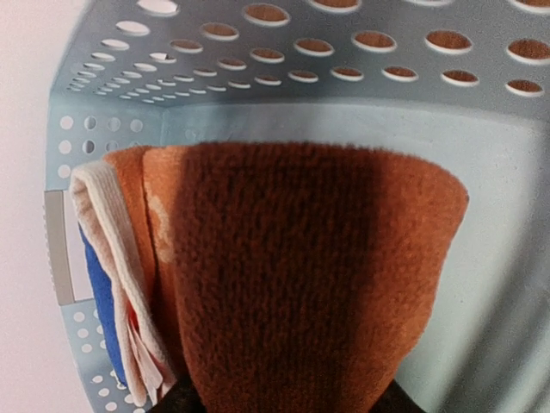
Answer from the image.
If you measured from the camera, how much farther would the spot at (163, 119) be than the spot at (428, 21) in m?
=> 0.142
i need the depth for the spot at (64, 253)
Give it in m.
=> 0.151
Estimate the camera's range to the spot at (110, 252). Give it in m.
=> 0.083
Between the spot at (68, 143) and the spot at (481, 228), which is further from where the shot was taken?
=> spot at (68, 143)
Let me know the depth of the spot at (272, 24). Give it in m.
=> 0.050
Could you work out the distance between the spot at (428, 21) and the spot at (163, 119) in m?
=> 0.174
